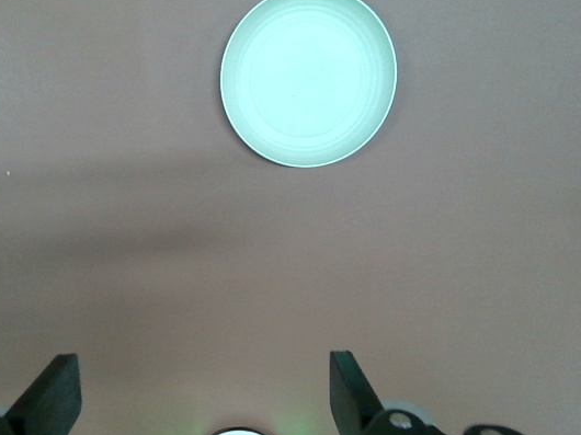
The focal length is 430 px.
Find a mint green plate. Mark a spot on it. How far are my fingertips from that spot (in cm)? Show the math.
Where the fingertips would meet: pixel (204, 358), depth ≈ 16.4 cm
Mint green plate: pixel (309, 65), depth ≈ 55.3 cm
Forward = object depth - fingertip depth = 55.3 - 16.4 = 38.9 cm
Right of the fingertips ≈ 11.1 cm
Down from the fingertips ≈ -24.2 cm
Straight-line distance = sqrt(forward^2 + right^2 + down^2) = sqrt(38.9^2 + 11.1^2 + (-24.2)^2) = 47.1 cm
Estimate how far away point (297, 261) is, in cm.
62.6
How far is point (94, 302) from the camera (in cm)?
65.1
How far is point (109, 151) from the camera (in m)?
0.59
